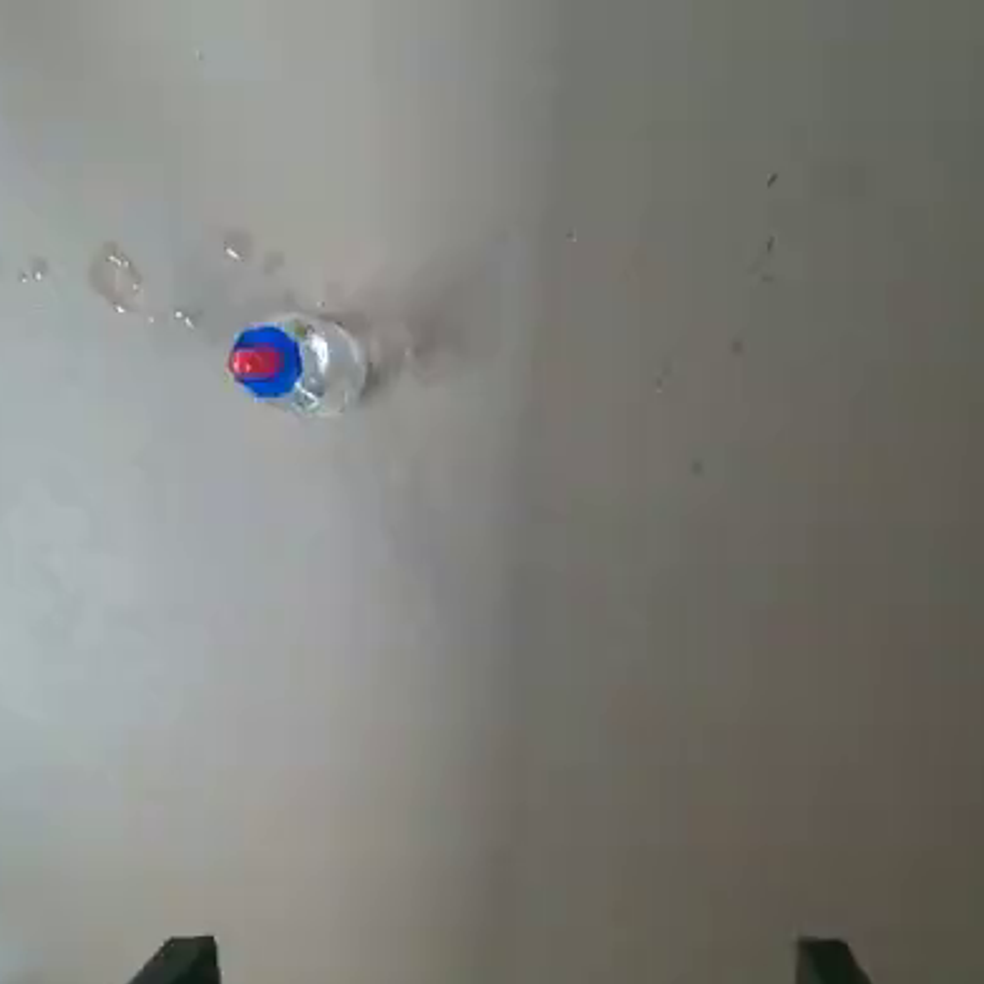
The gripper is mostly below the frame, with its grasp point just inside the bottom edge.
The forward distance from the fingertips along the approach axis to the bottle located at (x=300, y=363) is 363 millimeters.
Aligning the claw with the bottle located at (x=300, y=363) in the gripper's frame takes 131 millimeters left and 139 millimeters up.
